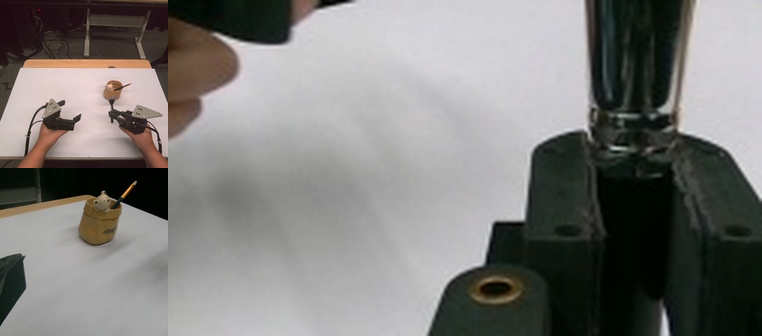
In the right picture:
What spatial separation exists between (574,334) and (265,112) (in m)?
0.356

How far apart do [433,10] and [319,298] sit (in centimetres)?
31.1

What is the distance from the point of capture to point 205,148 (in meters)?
0.373

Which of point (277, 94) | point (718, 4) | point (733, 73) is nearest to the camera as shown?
point (733, 73)

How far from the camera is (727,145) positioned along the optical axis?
0.311 metres

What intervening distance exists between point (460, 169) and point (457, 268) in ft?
0.236

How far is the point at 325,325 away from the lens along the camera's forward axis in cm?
24.9

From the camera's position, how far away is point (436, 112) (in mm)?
377

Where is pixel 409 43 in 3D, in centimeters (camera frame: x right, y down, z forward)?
(-3.7, -8.7, 46.5)

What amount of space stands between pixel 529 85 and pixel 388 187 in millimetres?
120

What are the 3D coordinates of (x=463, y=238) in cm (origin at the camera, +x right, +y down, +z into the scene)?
(0.0, 3.0, 27.9)

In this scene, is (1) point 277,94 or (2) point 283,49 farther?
(2) point 283,49

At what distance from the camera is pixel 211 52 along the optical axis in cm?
27.1

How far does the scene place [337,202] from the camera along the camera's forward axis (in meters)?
0.315

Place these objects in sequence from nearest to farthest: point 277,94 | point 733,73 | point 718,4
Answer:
point 733,73 → point 277,94 → point 718,4

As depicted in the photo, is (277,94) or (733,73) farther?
(277,94)

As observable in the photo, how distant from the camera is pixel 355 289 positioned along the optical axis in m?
0.262

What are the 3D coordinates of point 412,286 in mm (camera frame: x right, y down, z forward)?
(-19, 46, 259)

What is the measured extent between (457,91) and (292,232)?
140 mm

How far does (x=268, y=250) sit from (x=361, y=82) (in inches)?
6.17

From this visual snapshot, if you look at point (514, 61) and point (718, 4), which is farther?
point (718, 4)

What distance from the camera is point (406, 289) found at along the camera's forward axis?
0.848 feet

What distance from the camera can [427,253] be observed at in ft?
0.898
